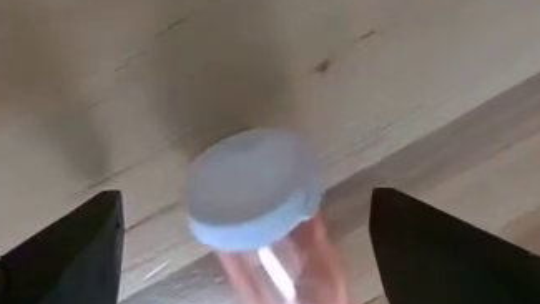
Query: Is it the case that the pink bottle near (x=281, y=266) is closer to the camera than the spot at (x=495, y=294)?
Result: Nope
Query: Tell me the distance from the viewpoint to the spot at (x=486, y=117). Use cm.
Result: About 14.3 centimetres
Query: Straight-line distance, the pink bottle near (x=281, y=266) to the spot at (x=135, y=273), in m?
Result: About 0.034 metres
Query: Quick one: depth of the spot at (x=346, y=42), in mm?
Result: About 117 millimetres
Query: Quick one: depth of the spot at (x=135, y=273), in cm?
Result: About 12.5 centimetres
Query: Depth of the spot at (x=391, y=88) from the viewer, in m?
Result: About 0.128 metres
